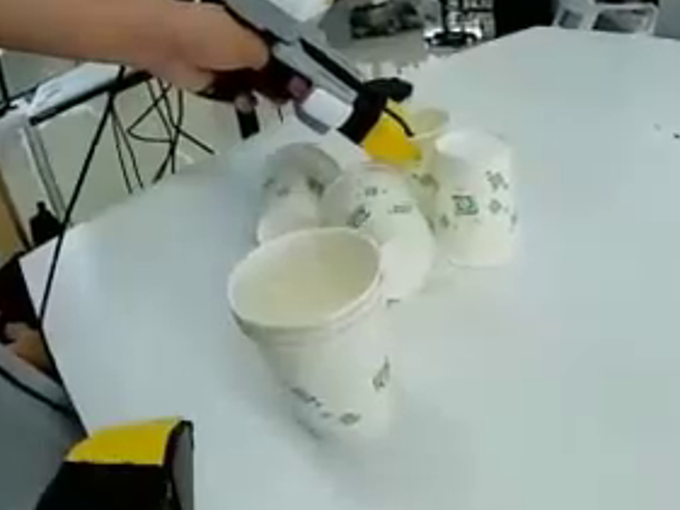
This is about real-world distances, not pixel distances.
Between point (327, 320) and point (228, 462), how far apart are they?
12.0 cm

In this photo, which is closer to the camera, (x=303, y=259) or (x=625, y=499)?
(x=625, y=499)

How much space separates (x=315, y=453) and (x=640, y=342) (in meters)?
0.197

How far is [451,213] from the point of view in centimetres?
35.4

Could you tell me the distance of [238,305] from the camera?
227 millimetres

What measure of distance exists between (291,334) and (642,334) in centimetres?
21.0

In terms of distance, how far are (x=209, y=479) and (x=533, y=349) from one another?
200 millimetres

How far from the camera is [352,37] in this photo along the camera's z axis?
4.832 meters

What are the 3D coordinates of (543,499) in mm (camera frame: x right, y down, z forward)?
(87, 117, 204)

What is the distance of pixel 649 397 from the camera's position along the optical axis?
0.231 m

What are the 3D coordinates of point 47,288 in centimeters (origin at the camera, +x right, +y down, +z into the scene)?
(-29.7, 4.3, 45.4)

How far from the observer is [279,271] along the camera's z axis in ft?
0.841

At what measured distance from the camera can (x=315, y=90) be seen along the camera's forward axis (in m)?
0.319

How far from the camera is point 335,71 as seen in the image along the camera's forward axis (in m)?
0.364

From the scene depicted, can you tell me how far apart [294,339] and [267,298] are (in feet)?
0.139

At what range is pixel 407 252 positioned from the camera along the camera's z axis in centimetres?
33.4

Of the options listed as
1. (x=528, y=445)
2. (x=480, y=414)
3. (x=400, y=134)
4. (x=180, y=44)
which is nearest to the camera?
(x=528, y=445)

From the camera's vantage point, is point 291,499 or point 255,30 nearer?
point 291,499

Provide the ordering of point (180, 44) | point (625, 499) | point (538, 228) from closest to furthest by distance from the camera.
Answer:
point (625, 499) → point (180, 44) → point (538, 228)

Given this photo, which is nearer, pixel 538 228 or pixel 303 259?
pixel 303 259

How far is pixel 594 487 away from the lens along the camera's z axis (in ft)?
0.658

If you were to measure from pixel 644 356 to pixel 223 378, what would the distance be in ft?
0.847

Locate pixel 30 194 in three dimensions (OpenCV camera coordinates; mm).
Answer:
(-1423, -213, 2000)
